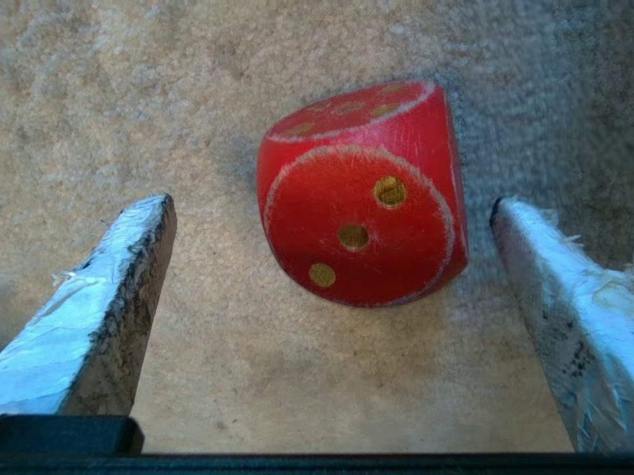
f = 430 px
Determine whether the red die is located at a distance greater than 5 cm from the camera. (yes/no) Yes.
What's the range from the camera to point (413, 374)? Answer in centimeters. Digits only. 19.5
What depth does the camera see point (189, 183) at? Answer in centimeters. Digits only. 17.0
